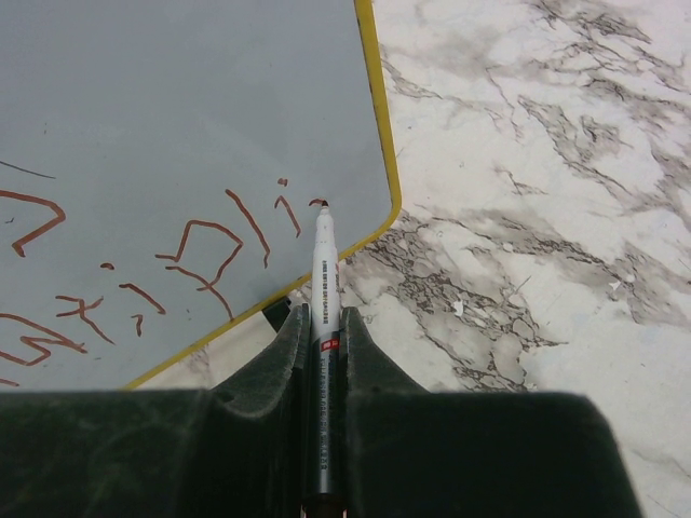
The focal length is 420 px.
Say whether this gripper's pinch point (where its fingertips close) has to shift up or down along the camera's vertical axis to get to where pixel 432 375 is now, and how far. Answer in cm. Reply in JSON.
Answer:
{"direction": "down", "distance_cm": 4.0}

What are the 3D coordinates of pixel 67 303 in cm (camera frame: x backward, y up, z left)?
(-16.1, -1.6, 10.8)

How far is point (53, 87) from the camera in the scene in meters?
0.11

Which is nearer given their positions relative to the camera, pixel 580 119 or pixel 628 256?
pixel 628 256

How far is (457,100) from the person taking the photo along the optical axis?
28.6 cm

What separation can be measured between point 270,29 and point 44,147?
7.2 cm

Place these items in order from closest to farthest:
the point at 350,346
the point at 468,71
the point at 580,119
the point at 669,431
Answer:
the point at 350,346
the point at 669,431
the point at 580,119
the point at 468,71

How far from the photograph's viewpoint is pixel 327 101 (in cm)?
15.2

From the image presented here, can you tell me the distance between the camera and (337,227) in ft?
0.69

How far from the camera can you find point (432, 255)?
0.25 meters

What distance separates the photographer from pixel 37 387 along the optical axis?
187 mm

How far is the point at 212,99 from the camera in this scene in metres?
0.13

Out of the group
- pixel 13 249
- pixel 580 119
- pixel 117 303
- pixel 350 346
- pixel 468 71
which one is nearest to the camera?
pixel 350 346

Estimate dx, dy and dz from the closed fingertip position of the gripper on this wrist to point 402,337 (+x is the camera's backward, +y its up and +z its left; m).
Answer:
(-0.084, -0.022, -0.035)

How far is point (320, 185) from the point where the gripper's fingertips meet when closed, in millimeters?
63

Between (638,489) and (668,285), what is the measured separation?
10.6 cm

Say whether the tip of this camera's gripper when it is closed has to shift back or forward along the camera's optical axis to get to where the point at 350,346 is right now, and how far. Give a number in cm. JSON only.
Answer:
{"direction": "back", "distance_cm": 4.4}

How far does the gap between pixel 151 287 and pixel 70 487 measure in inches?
6.32

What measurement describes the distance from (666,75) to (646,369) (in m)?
0.20

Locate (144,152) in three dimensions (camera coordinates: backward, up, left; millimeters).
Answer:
(-133, 35, 65)

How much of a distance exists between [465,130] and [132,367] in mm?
241

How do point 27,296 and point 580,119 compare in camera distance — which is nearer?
point 27,296

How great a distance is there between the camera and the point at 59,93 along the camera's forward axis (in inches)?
4.30

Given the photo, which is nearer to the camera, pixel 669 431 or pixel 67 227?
pixel 67 227

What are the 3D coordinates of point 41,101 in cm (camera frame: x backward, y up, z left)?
(-10.9, 4.2, 8.0)

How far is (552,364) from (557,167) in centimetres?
12.1

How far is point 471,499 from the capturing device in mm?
29
